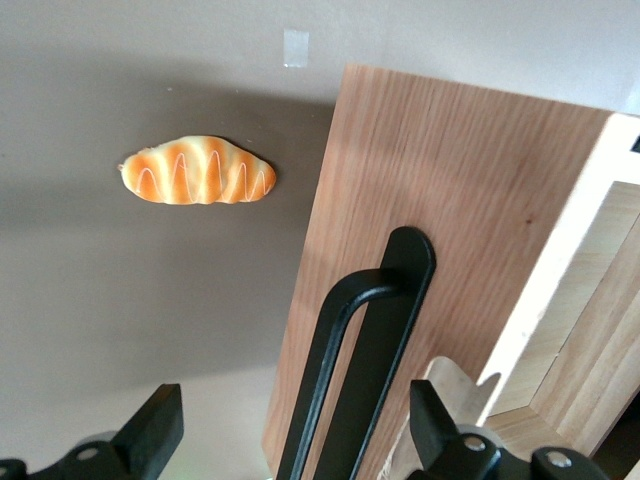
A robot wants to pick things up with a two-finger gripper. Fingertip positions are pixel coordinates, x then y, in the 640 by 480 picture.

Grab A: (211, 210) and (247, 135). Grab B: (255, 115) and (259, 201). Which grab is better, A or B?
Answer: A

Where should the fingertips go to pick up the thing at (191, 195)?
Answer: [[200, 206], [204, 122]]

